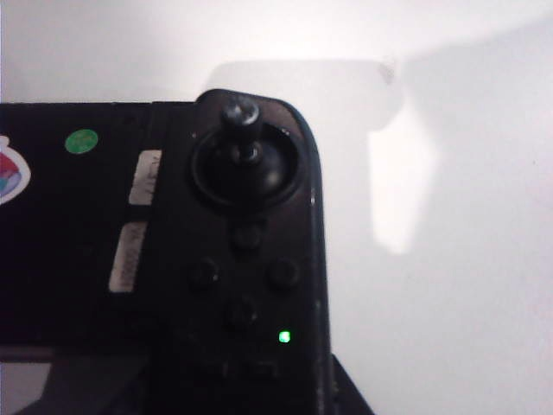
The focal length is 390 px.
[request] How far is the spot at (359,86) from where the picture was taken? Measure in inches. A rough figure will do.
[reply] 7 in
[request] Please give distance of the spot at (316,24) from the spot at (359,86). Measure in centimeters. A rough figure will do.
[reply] 4 cm
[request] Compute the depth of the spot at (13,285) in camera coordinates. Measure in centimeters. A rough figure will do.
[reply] 10 cm
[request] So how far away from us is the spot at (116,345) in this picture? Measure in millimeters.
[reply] 90 mm
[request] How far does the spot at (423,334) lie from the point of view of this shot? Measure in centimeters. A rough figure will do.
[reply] 12 cm
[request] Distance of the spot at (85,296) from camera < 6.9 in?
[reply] yes
